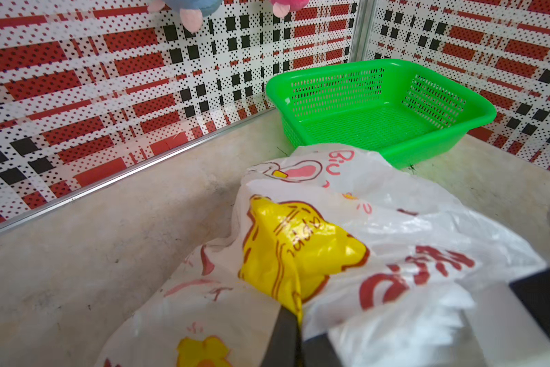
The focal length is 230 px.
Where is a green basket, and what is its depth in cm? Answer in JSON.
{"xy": [386, 106], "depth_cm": 58.4}
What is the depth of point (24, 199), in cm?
34.4
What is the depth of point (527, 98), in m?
0.493
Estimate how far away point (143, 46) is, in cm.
35.5
